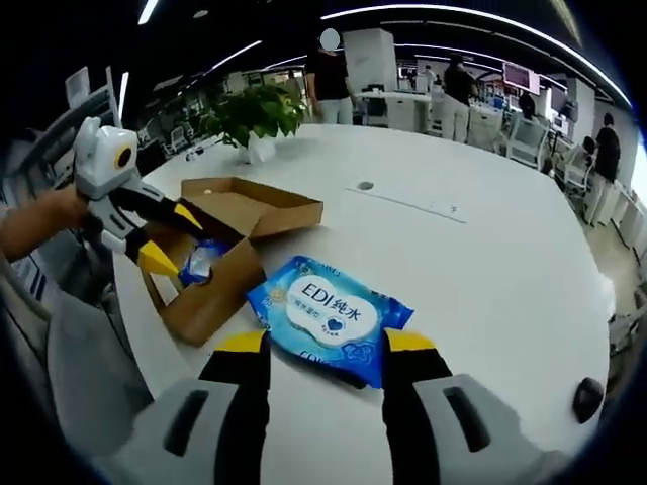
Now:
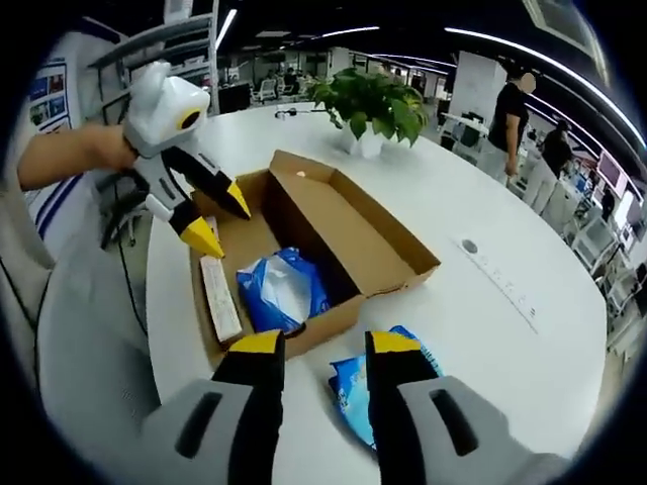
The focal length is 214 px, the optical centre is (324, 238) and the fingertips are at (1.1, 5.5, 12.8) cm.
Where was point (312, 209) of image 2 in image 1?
[219, 211]
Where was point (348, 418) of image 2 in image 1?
[275, 339]
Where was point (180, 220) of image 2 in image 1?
[133, 248]
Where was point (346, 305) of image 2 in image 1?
[236, 249]
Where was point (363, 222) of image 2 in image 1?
[260, 205]
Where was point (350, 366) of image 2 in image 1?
[258, 292]
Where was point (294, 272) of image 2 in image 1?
[209, 250]
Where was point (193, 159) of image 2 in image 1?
[137, 193]
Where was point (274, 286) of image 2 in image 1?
[199, 266]
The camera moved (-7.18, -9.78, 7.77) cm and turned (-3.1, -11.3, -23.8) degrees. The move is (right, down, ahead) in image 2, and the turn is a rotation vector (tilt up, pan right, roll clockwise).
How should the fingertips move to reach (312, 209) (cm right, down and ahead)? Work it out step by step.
Same point in image 1: (219, 211)
Lens distortion: too large to triangulate
Depth by eye ~ 30.1 cm
Right of the camera = (x - centre x) * depth / focal length = (312 - 324) * 30.1 / 214 = -1.7 cm
Down from the camera = (y - centre y) * depth / focal length = (209 - 238) * 30.1 / 214 = -4.1 cm
From the fingertips = (right, down, depth) - fingertips = (-1.7, -4.1, 30.1) - (1.1, 5.5, 12.8) = (-2.8, -9.6, 17.3) cm
If I closed now, would that point be between the fingertips? no
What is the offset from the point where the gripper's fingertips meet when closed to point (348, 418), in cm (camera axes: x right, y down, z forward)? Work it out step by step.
Same point in image 1: (275, 339)
Lens distortion: too large to triangulate
Depth by eye ~ 14.8 cm
Right of the camera ~ 2.2 cm
Down from the camera ~ 17.1 cm
From the fingertips = (right, down, depth) - fingertips = (2.2, 17.1, 14.8) - (1.1, 5.5, 12.8) = (1.1, 11.6, 2.0) cm
If I closed now, would that point be between the fingertips? no
